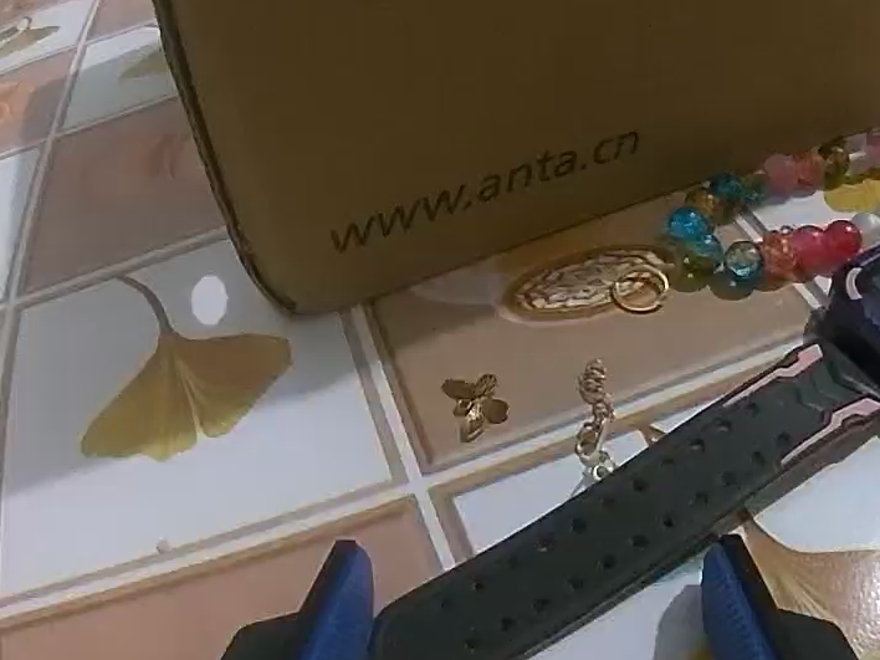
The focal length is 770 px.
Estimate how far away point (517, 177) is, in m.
0.166
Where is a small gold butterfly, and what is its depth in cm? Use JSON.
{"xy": [477, 407], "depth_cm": 15.2}
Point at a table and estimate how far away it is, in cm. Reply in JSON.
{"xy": [137, 373], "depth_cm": 16.0}
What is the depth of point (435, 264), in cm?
17.2
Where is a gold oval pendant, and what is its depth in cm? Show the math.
Location: (591, 288)
Edges: (507, 309), (663, 259)
Span in the image = sqrt((663 - 507)^2 + (309 - 259)^2) = 164 px
Real span: about 3.9 cm
Distance from the camera = focal length * real span / span in the image = 770 * 3.9 / 164 = 18.3 cm
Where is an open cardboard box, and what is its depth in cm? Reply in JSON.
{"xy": [595, 14], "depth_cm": 14.4}
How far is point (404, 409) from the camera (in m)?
0.152
